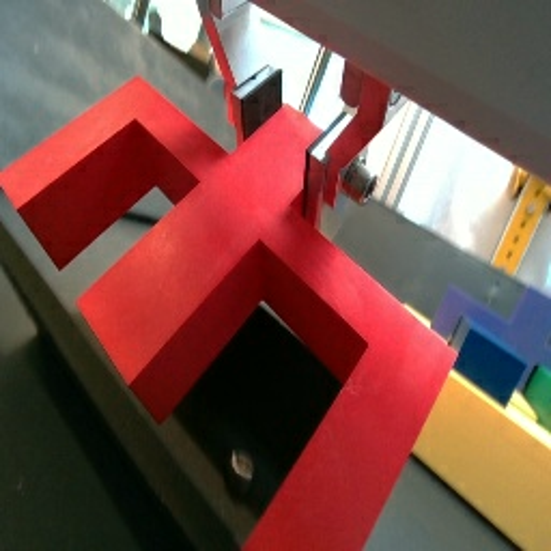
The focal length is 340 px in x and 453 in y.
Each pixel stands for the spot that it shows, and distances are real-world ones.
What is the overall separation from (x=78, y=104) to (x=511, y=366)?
387 mm

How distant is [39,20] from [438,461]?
16.61 inches

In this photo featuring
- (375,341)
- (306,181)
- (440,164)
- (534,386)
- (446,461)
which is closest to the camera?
(375,341)

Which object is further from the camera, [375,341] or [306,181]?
[306,181]

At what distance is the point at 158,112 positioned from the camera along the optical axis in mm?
139

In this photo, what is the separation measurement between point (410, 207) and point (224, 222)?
613 mm

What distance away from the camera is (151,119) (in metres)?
0.138

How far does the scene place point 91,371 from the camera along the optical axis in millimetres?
87

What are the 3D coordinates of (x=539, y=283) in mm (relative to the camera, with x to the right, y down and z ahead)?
(427, 9, 527)

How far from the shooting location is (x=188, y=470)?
12.0cm

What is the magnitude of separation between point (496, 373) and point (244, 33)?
225mm

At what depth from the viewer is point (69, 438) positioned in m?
0.113

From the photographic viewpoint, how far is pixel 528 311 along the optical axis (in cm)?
32.8

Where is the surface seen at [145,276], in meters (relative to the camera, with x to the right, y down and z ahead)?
(-0.038, 0.000, 0.103)

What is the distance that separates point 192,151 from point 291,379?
0.267ft

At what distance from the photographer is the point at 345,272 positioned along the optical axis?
104mm

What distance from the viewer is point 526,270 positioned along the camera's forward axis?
0.530 m

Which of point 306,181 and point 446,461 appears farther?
point 446,461

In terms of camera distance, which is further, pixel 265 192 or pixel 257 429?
pixel 257 429

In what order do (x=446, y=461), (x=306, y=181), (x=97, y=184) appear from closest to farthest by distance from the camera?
(x=306, y=181), (x=97, y=184), (x=446, y=461)

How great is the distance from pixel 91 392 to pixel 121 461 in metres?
0.042

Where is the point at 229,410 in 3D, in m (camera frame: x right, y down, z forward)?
(-0.019, 0.048, 0.157)

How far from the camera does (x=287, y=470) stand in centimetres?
14.3
